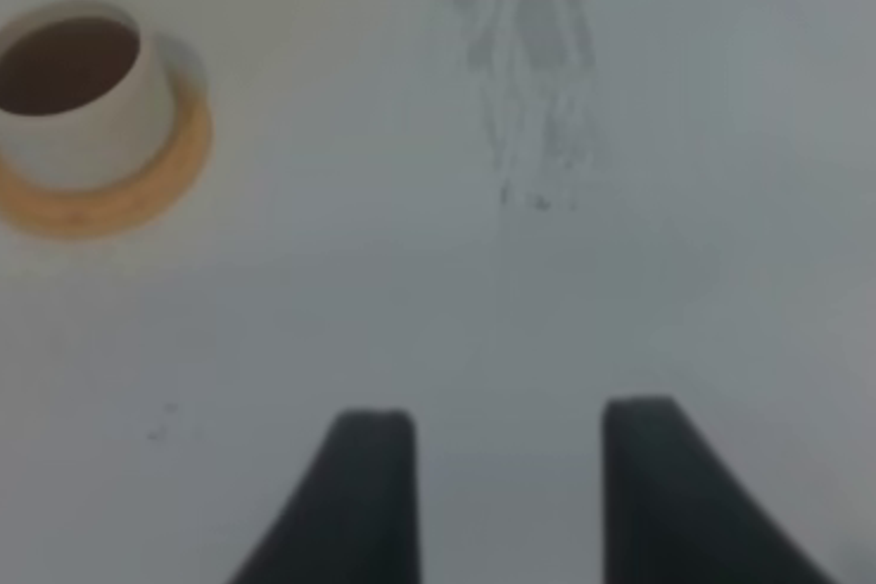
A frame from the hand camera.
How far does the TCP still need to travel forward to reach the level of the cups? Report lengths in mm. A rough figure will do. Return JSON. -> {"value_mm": 294}
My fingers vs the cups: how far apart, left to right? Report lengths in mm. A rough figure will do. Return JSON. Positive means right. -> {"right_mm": -114}
